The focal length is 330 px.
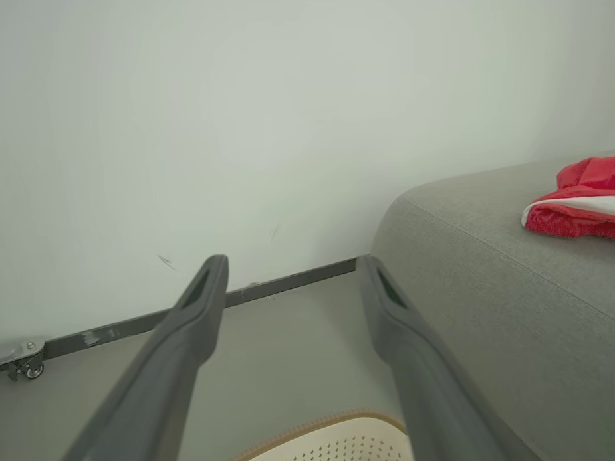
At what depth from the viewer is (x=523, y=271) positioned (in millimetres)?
430

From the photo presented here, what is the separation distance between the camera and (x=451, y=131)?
902mm

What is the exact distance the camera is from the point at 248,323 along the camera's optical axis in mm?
797

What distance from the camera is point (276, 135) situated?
27.86 inches

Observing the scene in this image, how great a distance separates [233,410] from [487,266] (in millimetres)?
513

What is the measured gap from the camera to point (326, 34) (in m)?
0.660

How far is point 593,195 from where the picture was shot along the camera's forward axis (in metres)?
0.406

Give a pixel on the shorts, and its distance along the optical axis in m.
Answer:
(612,207), 0.376 m

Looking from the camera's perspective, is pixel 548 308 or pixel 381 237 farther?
pixel 381 237

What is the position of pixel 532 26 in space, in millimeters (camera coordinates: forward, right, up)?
(852, 594, 541)

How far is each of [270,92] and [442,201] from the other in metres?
0.400

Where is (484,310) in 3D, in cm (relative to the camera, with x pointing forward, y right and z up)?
(46.5, 25.6, -11.6)

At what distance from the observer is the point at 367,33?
691 millimetres

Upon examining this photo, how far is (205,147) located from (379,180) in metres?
0.461

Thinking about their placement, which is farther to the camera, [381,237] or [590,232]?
[381,237]

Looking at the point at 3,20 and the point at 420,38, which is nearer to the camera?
the point at 3,20

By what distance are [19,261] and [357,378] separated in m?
0.709

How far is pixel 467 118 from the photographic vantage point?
2.970 feet
